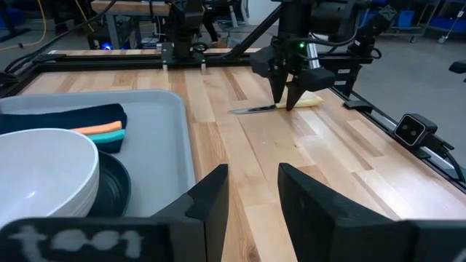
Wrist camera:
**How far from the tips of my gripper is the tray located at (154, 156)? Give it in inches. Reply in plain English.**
The gap between the jaw tips and the tray located at (154, 156) is about 11.3 in.

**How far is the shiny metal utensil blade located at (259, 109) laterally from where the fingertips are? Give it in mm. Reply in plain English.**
The horizontal offset in the image from the tool tip to the shiny metal utensil blade located at (259, 109) is 41 mm to the right.

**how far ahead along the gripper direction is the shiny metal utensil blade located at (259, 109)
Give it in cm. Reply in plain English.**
To be level with the shiny metal utensil blade located at (259, 109), the gripper must still advance 39.8 cm.

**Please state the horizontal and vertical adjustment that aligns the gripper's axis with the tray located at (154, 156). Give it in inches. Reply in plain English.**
The in-plane displacement from the gripper axis to the tray located at (154, 156) amounts to 5.3 in to the left and 4.0 in down.

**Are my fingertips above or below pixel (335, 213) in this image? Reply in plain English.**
In the image, the fingertips are above pixel (335, 213).

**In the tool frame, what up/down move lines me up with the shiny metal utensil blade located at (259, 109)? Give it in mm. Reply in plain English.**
In the gripper frame, the vertical correction needed to align with the shiny metal utensil blade located at (259, 109) is 70 mm down.

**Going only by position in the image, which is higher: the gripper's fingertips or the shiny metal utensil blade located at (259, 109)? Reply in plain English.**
In the image, the shiny metal utensil blade located at (259, 109) appears higher than the gripper's fingertips.

